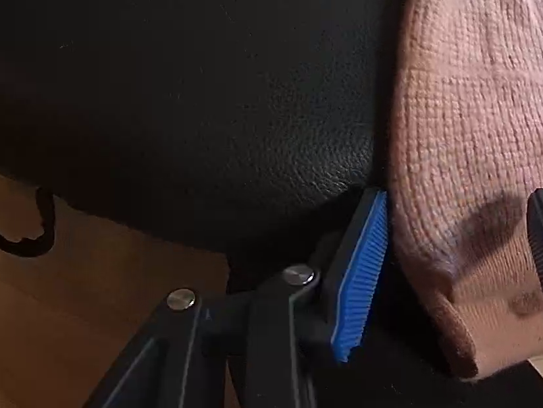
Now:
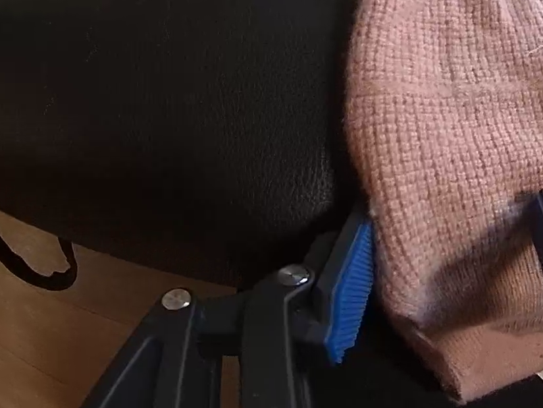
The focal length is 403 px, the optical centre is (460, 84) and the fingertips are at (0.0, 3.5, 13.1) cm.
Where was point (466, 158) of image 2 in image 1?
[502, 134]
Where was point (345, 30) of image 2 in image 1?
[399, 10]
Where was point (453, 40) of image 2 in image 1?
[492, 30]
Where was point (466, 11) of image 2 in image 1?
[501, 8]
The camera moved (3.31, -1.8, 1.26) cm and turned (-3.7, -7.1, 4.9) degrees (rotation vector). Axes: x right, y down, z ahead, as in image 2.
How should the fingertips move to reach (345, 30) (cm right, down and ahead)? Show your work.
In image 1: (399, 10)
Lens distortion: small
Corrected for the turn = (399, 10) rotated by (3.7, 7.1, -4.9) degrees = (442, -13)
Disparity in x = 442 - 345 = 97 px
Pixels from centre = 442 - 460 = -18 px
Depth = (focal length * move right - pixels from centre * move ahead) / disparity = (403 * 3.31 - (-18) * 1.26) / 97 = (1333.93 - (-22.68)) / 97 = 1356.61 / 97 = 14.0 cm
Right of the camera = (x - centre x) * depth / focal length = (345 - 460) * 14.0 / 403 = -4.0 cm
Down from the camera = (y - centre y) * depth / focal length = (30 - 84) * 14.0 / 403 = -1.9 cm
From the fingertips = (right, down, depth) - fingertips = (-4.0, -1.9, 14.0) - (0.0, 3.5, 13.1) = (-4.0, -5.4, 0.9) cm
Would closing now pinch that exact spot? no
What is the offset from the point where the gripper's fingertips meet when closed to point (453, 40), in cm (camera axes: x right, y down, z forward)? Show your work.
In image 1: (492, 30)
Lens distortion: small
Corrected for the turn = (492, 30) rotated by (3.7, 7.1, -4.9) degrees = (538, -3)
Disparity in x = 538 - 453 = 85 px
Pixels from centre = 538 - 460 = 78 px
Depth = (focal length * move right - pixels from centre * move ahead) / disparity = (403 * 3.31 - 78 * 1.26) / 85 = (1333.93 - 98.28) / 85 = 1235.65 / 85 = 14.5 cm
Right of the camera = (x - centre x) * depth / focal length = (453 - 460) * 14.5 / 403 = -0.3 cm
Down from the camera = (y - centre y) * depth / focal length = (40 - 84) * 14.5 / 403 = -1.6 cm
From the fingertips = (right, down, depth) - fingertips = (-0.3, -1.6, 14.5) - (0.0, 3.5, 13.1) = (-0.3, -5.1, 1.4) cm
Would closing now pinch that exact spot? no
